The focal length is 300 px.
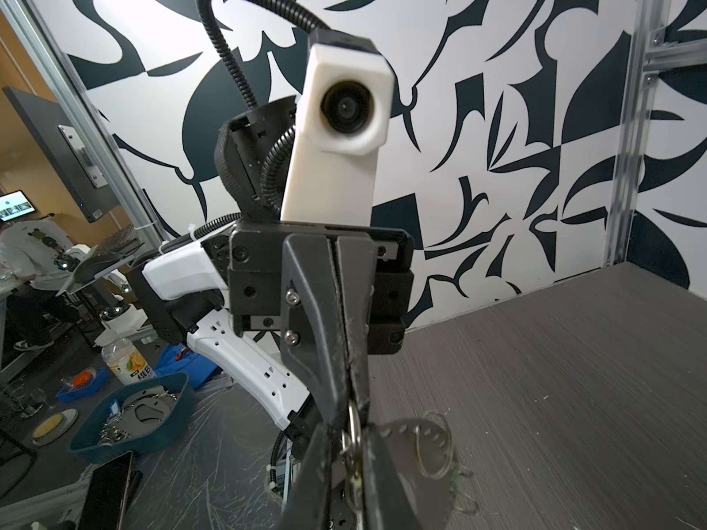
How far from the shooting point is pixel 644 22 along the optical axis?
0.567 metres

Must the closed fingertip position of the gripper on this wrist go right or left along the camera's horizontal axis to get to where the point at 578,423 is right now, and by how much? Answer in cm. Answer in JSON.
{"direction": "right", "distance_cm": 34.9}

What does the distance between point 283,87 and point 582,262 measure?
825mm

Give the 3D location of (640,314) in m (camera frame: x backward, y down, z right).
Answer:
(-0.592, 0.091, 0.563)

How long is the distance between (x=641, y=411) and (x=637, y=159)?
508mm

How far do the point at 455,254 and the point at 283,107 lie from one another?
2.052 ft

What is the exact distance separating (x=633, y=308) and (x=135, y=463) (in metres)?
1.065

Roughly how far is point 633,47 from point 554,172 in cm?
23.6

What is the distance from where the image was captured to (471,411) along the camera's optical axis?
52.1 centimetres

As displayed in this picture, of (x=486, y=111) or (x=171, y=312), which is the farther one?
(x=486, y=111)

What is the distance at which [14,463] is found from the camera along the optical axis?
1.741 m

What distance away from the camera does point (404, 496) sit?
0.212 ft

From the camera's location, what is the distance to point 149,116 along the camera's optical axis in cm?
53.6

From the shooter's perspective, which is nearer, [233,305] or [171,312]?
[233,305]

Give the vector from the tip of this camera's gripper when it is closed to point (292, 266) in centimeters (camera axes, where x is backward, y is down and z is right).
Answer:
(-3.7, -5.1, -2.4)

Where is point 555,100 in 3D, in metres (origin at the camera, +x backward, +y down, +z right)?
(-0.618, -0.315, 0.411)

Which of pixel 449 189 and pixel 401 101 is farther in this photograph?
pixel 449 189

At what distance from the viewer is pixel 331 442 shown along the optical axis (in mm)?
85

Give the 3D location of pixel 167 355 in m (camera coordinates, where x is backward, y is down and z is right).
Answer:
(-0.883, 0.255, -0.562)

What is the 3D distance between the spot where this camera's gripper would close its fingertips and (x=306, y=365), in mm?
42

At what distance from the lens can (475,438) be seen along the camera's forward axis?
0.482 m

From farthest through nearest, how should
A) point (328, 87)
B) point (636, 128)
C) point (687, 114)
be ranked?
point (636, 128) → point (687, 114) → point (328, 87)

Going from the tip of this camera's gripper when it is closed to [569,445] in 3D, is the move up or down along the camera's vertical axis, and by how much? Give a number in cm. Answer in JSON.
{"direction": "down", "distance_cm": 19.7}

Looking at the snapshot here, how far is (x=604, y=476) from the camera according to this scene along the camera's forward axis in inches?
15.75

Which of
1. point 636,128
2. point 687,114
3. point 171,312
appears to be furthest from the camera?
point 636,128

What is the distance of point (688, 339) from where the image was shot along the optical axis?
527mm

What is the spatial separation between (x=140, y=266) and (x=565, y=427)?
0.677 m
